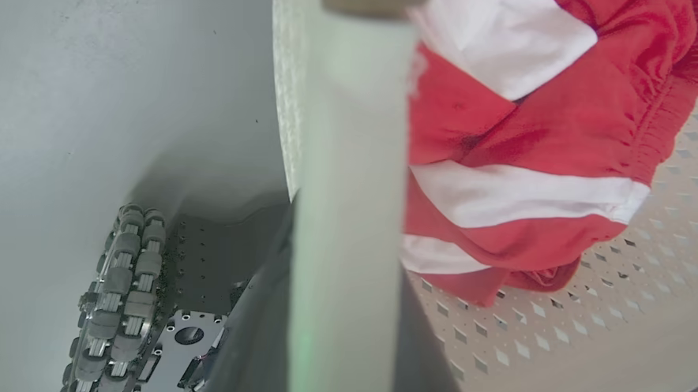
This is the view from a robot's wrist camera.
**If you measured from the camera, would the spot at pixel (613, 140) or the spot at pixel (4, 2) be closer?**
the spot at pixel (613, 140)

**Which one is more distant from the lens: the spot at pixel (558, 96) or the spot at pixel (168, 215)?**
the spot at pixel (168, 215)

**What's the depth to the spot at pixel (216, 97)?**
380 mm

